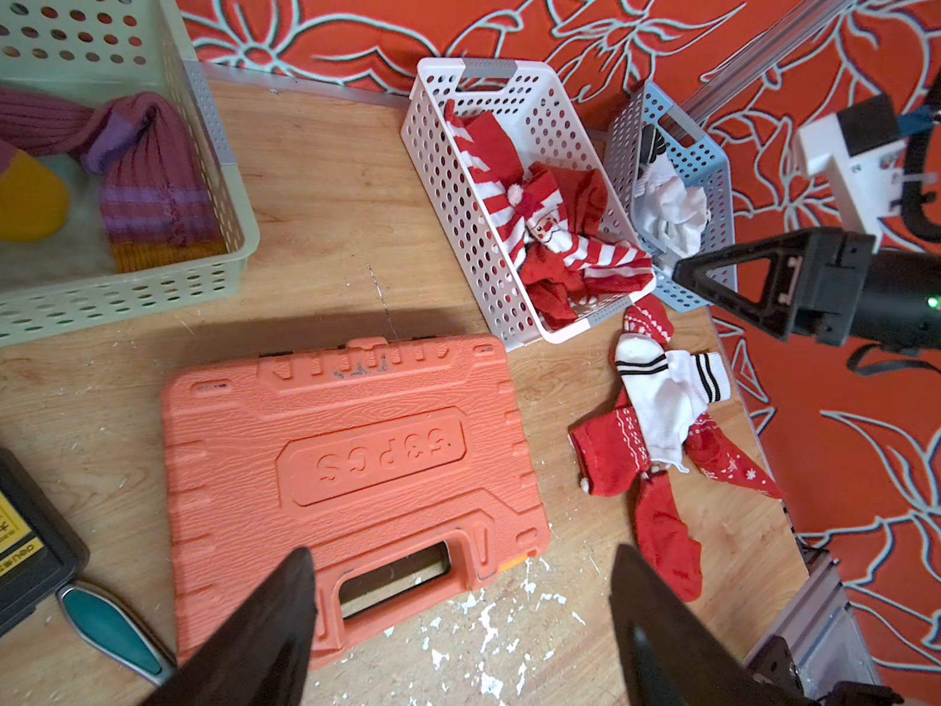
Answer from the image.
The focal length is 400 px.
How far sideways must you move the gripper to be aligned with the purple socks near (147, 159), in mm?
Should be 225 millimetres to the left.

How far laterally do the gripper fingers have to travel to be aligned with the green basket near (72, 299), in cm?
Should be 22.8 centimetres to the left.

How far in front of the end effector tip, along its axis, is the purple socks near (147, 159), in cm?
24.6 centimetres or so.

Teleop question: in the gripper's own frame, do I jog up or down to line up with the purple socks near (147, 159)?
Move up.

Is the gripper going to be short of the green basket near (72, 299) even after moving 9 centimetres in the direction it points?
Yes.

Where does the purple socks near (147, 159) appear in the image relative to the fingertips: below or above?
The purple socks near (147, 159) appears above the fingertips in the image.

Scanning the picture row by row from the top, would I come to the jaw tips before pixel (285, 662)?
Yes.

